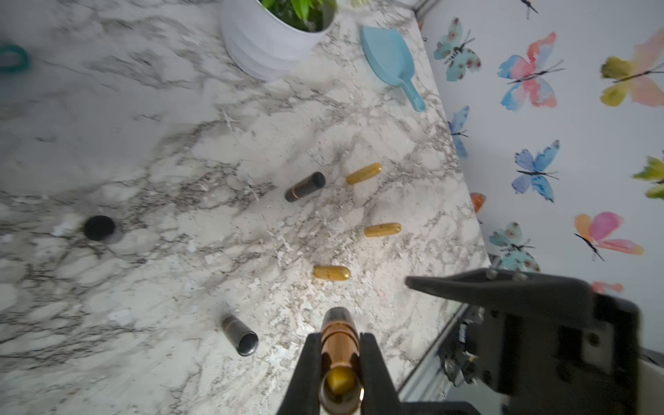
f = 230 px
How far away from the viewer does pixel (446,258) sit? 556 millimeters.
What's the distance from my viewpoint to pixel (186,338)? Roughly 246 millimeters from the viewpoint.
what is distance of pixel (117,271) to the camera Its depth is about 223 millimeters.
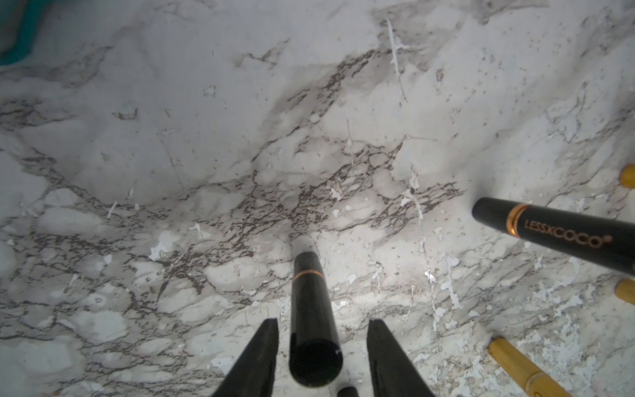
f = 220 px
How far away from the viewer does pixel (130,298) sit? 146 millimeters.
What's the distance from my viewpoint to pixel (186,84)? Roughly 128 millimeters from the viewpoint.
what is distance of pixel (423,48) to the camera Its depth is about 138 millimeters.
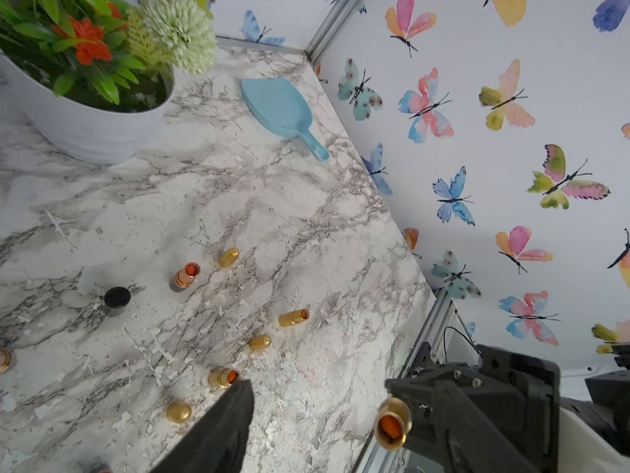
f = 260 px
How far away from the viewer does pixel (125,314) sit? 310 millimeters.
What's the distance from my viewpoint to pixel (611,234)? Roughly 477 millimeters from the viewpoint.
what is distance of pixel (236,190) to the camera Its depth is about 443 millimeters.
